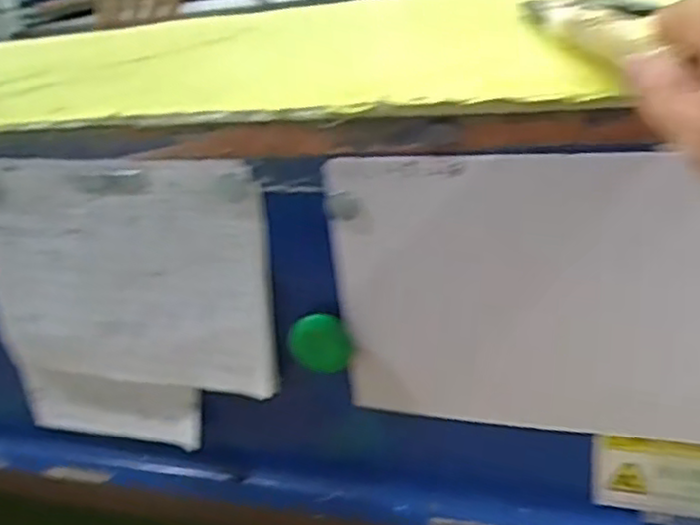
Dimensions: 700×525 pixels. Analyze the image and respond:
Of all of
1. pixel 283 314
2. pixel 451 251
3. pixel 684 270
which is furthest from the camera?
pixel 283 314

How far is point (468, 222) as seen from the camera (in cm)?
39.9

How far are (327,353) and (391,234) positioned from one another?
0.311 feet

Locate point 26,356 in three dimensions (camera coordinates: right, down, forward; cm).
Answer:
(-24.3, 7.0, 54.6)

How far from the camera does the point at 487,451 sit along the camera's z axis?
0.47m

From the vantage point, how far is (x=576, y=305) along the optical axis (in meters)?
0.41

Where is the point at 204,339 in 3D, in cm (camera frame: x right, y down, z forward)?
(-9.6, 5.1, 48.2)

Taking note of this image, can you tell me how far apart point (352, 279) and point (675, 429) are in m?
0.20

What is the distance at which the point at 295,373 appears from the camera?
1.565ft

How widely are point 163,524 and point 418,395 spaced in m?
0.37

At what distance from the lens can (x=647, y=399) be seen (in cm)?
41.1

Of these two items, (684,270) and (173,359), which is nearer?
(684,270)

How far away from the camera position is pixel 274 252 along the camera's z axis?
1.451ft

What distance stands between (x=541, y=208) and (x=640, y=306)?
0.08 meters

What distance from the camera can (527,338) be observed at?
0.42m

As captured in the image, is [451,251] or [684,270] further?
[451,251]

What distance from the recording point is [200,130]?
415 mm

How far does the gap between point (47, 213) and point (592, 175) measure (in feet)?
1.17

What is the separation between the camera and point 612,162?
0.36 meters

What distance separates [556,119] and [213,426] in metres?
0.32

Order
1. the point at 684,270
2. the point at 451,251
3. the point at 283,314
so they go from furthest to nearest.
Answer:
1. the point at 283,314
2. the point at 451,251
3. the point at 684,270

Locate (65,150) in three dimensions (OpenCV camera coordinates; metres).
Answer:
(-0.188, -0.074, 0.480)
